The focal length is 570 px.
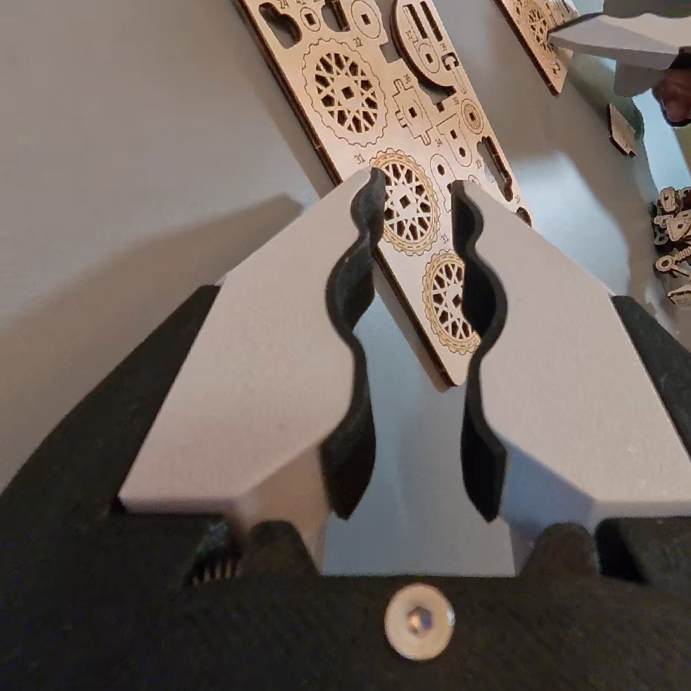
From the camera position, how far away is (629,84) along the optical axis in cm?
28.3

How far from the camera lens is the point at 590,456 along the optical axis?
6.9 centimetres

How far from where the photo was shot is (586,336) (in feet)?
0.27

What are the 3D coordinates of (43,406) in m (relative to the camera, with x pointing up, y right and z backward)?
(-0.008, -0.049, -0.107)

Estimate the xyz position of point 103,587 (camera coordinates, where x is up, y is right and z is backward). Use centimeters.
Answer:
(-2.3, -2.3, -6.6)

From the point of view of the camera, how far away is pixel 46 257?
0.11 meters

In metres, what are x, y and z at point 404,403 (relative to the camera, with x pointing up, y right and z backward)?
(-0.014, 0.018, -0.162)

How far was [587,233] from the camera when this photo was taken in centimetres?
26.1

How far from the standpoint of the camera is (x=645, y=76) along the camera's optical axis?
0.903 ft

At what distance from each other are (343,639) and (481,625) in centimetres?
1.2

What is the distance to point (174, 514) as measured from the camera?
0.07 metres

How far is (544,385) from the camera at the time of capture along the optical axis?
77 mm

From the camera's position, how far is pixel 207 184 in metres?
0.13
